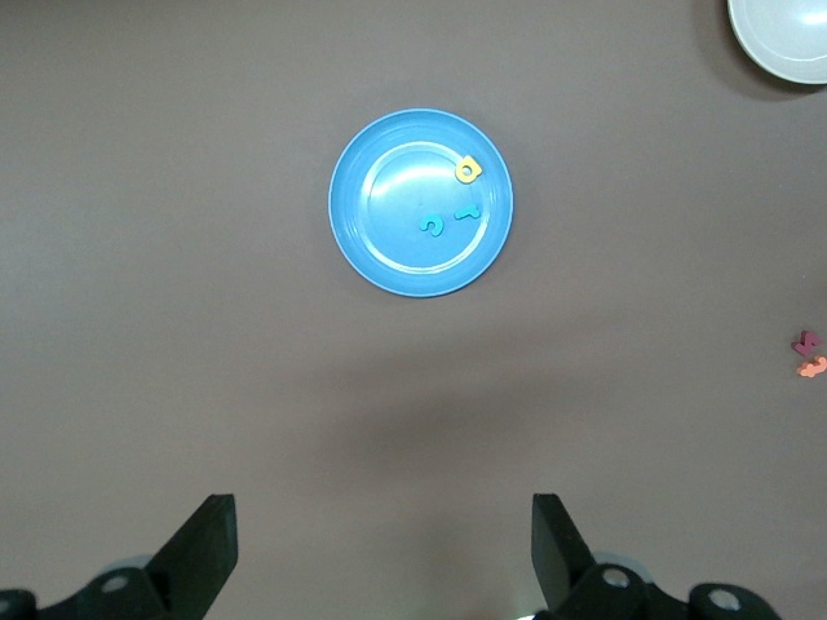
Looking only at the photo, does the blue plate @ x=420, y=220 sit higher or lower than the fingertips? In the photo, the blue plate @ x=420, y=220 appears higher than the fingertips.
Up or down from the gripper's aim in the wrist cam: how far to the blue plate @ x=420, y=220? Around 13.3 cm up, I think.
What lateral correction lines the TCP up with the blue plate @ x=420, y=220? It comes to 1.3 cm right.
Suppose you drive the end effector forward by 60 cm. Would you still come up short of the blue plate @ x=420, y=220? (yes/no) No
